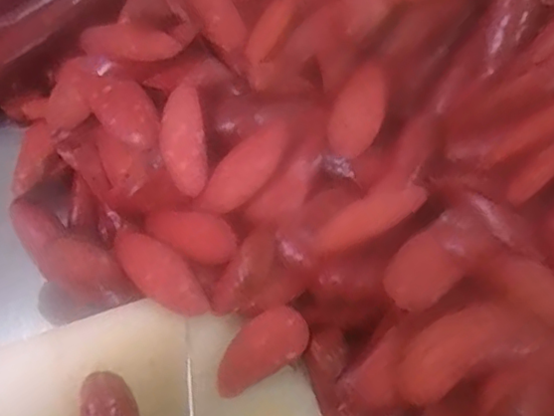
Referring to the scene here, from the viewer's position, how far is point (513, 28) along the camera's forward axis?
1.478 ft

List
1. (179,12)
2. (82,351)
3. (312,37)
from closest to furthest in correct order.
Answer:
(82,351) → (312,37) → (179,12)

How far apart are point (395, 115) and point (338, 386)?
0.190 meters

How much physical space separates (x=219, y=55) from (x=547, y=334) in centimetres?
32.1

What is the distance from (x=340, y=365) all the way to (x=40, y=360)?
20.2 cm

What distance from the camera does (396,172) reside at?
1.448 feet

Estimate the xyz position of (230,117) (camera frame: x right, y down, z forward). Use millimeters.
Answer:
(-36, -69, 487)

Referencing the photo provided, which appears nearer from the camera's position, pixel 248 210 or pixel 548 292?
pixel 548 292

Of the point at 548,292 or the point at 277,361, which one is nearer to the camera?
the point at 548,292

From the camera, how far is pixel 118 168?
51.3 centimetres

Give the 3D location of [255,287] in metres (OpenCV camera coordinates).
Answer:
(-0.015, 0.056, 0.444)

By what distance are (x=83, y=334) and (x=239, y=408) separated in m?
0.120

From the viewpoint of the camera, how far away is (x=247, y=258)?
443 millimetres

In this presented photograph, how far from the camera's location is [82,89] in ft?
1.745

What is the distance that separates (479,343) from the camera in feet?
1.298

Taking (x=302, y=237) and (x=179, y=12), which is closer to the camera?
(x=302, y=237)

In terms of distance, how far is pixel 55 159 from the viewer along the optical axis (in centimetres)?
54.2

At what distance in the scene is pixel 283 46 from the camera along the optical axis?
49.2 centimetres

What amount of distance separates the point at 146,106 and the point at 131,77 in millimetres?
29

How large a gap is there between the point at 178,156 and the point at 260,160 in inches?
2.61

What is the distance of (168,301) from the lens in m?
0.453

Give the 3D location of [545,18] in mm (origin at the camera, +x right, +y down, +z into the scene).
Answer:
(185, -131, 447)

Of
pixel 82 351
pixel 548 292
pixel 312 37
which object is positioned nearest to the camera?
pixel 548 292
